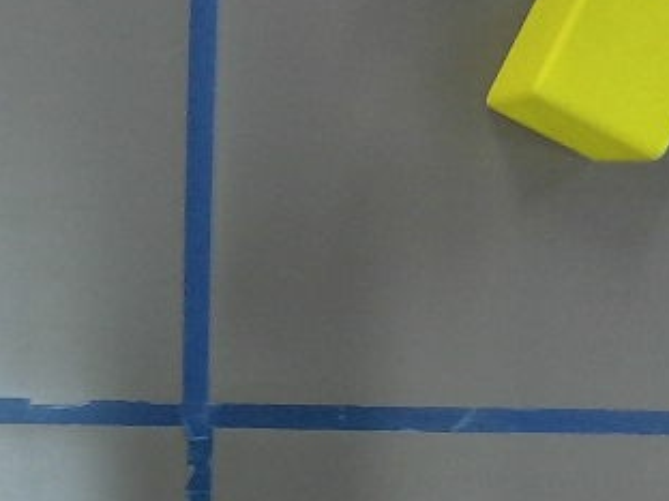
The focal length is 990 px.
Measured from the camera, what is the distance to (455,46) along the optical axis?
380 millimetres

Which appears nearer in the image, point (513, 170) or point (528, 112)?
point (528, 112)

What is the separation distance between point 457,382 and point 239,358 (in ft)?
0.280

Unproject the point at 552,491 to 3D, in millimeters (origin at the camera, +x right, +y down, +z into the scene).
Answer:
(86, 96, 401)

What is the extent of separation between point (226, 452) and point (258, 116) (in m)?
0.127

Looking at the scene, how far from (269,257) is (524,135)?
0.343ft

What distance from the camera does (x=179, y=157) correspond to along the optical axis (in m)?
0.364

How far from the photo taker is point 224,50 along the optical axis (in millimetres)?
364

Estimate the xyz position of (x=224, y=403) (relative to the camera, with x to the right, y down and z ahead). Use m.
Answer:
(-0.042, 0.058, 0.374)

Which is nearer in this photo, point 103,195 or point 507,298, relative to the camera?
point 103,195

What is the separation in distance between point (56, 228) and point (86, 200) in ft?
0.049

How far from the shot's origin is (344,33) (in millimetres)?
372

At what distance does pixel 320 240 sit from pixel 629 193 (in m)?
0.118

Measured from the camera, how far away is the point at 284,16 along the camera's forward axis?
367 millimetres

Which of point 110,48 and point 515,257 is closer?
point 110,48

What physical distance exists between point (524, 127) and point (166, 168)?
133mm

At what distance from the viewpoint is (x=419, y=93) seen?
0.379 m

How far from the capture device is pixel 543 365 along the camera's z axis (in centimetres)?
39.6

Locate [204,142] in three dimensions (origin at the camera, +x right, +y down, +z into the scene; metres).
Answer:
(-0.047, -0.039, 0.365)

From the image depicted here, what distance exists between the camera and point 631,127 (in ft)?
1.120

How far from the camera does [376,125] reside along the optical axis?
0.377 metres
